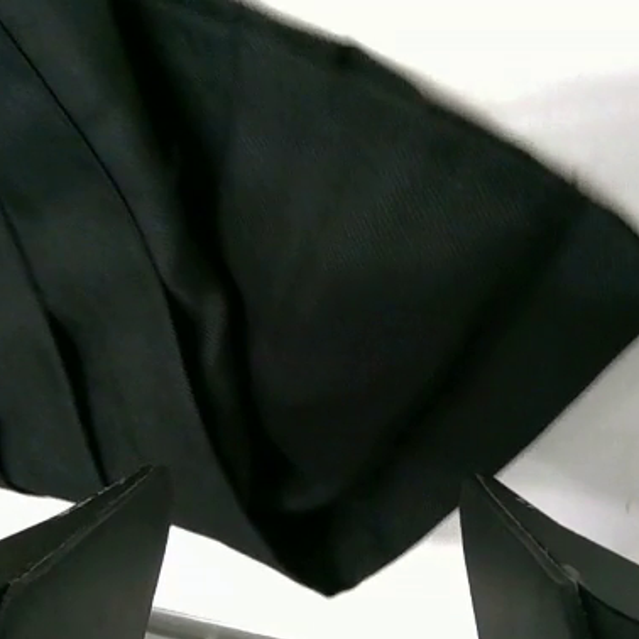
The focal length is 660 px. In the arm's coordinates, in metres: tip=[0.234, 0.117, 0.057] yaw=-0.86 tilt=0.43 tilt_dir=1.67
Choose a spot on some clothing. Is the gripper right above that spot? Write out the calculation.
Clothing: at (114, 237)
Going straight down, the gripper lands at: (367, 401)
Error right in the picture ≈ -0.067 m
Error up in the picture ≈ 0.038 m
Picture right, in the arm's axes = (cos(yaw), sin(yaw)) = (cos(-0.86), sin(-0.86)) = (0.652, -0.758)
Picture up, in the arm's axes = (-sin(yaw), cos(yaw)) = (0.758, 0.652)
Move = error right × picture right + error up × picture up = -0.067 × (0.652, -0.758) + 0.038 × (0.758, 0.652) = (-0.015, 0.076) m
New position = tip + move = (0.234, 0.117) + (-0.015, 0.076) = (0.219, 0.193) m
Length of the move = √((-0.015)² + 0.076²) = 0.077 m
Lined up (within 0.02 m)? 0.077 ≥ 0.02, so no
